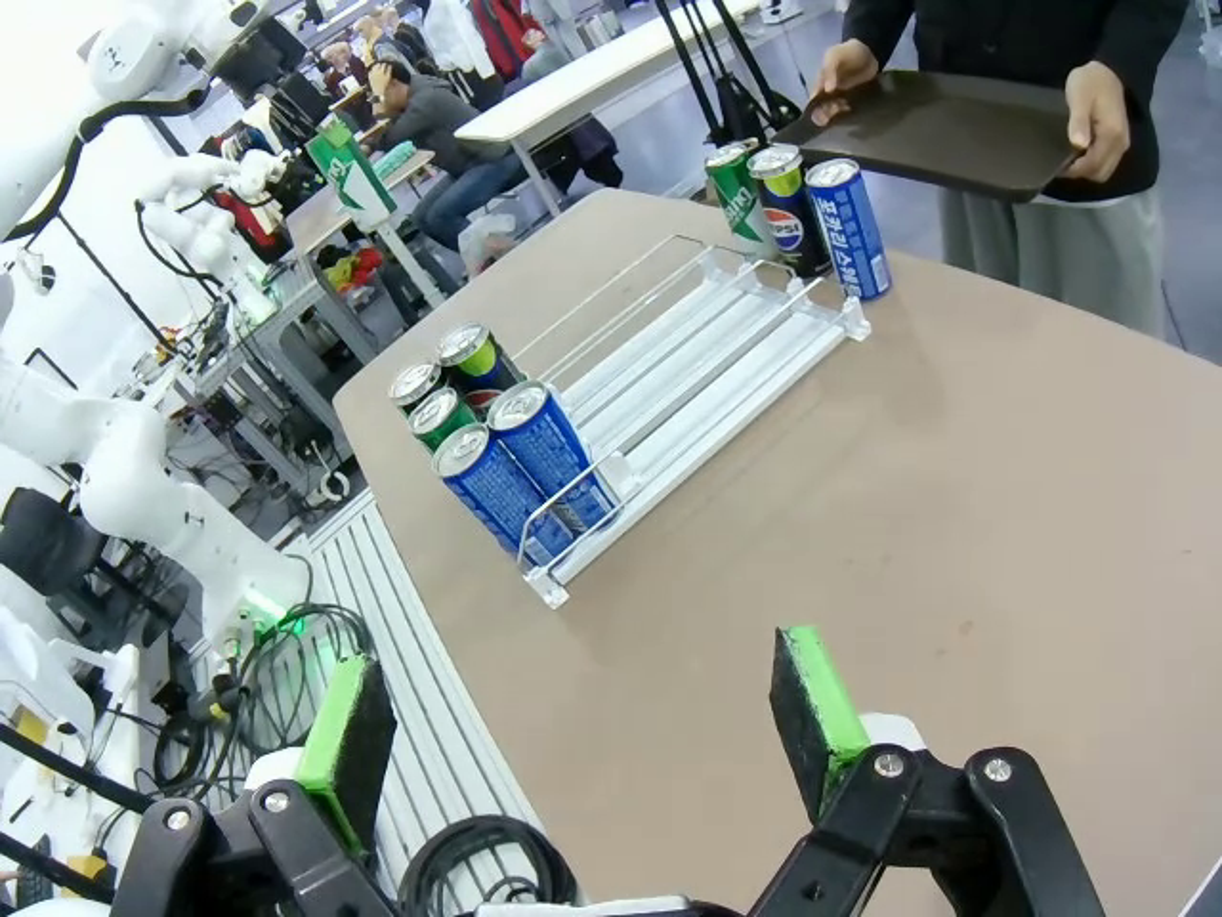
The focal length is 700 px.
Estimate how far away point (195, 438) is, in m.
2.935
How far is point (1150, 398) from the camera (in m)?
0.411
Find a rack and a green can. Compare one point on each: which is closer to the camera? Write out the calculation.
Rack: at (659, 383), depth ≈ 68.0 cm
Green can: at (443, 411), depth ≈ 55.6 cm
Comparison: 55.6 < 68.0
Closer: green can
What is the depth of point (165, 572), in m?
3.008
